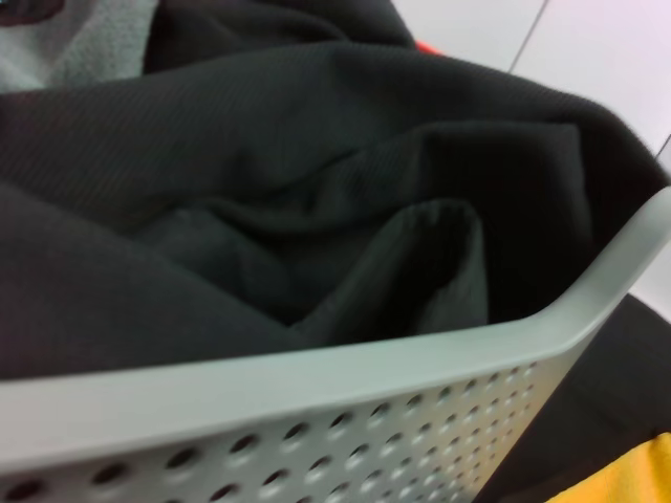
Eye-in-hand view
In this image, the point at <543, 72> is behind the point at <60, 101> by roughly 429 mm.
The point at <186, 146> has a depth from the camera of 157 mm.
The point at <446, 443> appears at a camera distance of 166 mm.
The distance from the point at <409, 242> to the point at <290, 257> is 43 mm.
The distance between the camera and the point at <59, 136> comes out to 141 mm.
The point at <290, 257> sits 175 mm from the camera.
